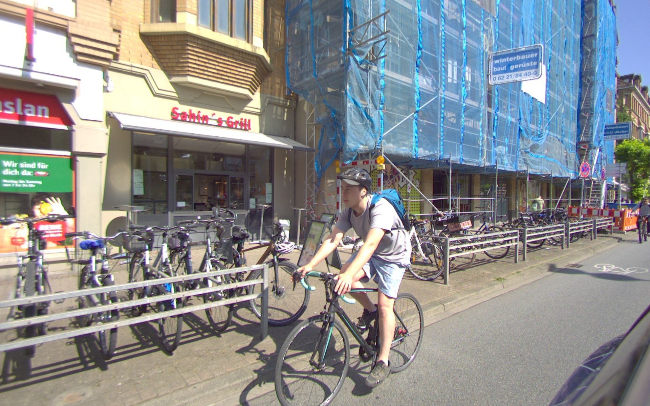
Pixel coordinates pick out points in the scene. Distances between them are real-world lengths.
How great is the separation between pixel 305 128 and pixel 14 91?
6.89m

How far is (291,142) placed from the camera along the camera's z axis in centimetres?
980

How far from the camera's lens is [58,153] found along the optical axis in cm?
605

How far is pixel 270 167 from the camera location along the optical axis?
10635 millimetres

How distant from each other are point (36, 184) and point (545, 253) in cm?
1159

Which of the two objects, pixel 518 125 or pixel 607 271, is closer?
pixel 607 271

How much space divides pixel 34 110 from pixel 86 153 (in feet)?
3.34

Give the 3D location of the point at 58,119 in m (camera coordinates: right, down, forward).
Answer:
(-4.73, -1.37, 6.06)

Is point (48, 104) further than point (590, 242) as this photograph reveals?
No

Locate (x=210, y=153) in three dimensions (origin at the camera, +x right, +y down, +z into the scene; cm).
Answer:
(-361, -145, 1105)

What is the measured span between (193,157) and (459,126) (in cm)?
924

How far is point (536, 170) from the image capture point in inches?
608

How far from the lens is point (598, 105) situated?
19506 millimetres

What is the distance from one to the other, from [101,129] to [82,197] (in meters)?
1.26

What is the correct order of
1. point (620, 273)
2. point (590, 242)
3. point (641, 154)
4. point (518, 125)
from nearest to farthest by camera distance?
point (620, 273) < point (590, 242) < point (518, 125) < point (641, 154)

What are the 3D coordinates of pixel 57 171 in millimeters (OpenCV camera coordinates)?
(-4759, -487, 6073)

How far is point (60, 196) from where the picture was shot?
610 cm

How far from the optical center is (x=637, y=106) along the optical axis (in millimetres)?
44220

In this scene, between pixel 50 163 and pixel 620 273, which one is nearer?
pixel 50 163

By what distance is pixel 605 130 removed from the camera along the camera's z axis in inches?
817

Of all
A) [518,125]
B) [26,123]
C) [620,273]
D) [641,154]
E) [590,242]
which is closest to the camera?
[26,123]

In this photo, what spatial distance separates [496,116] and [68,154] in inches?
519

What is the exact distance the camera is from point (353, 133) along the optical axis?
793 centimetres
